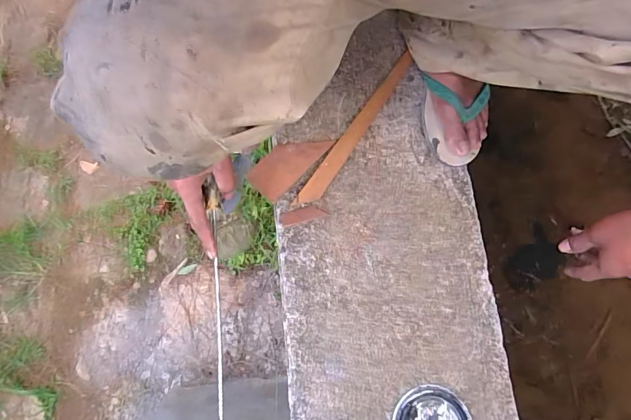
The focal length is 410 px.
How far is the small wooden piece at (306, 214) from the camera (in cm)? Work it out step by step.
Opposite edges: (280, 222), (325, 212)
True span ≈ 6.8 cm
Apparent span = √((325 − 280)² + (222 − 212)²) = 46 px
Distance from the camera = focal length × true span ÷ apparent span = 410 × 6.8 ÷ 46 = 60.6 cm
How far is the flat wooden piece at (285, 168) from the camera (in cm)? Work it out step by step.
Opposite edges: (270, 202), (334, 140)
True span ≈ 13.3 cm
Apparent span = √((334 − 270)² + (202 − 140)²) = 89 px
Distance from the camera = focal length × true span ÷ apparent span = 410 × 13.3 ÷ 89 = 61.3 cm
